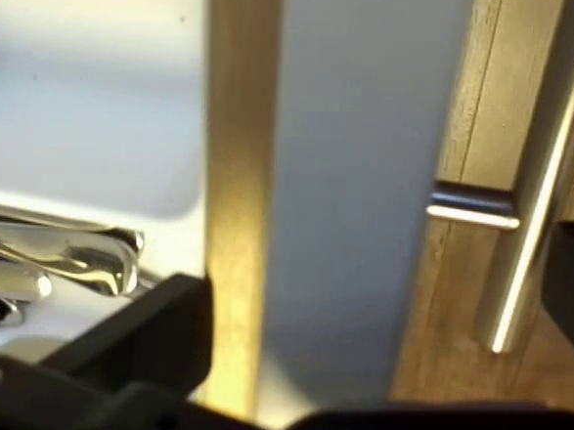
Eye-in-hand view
**Question:** Estimate the distance from the camera to pixel (424, 393). Use centimetres.
**Answer:** About 124.6 centimeters.

**Question:** Would pixel (569, 295) be farther from the viewpoint than pixel (63, 364)?
**Answer:** Yes.

**Question:** Could you check which is nearer to the camera, pixel (104, 389) or pixel (460, 235)?
**Answer:** Pixel (104, 389).

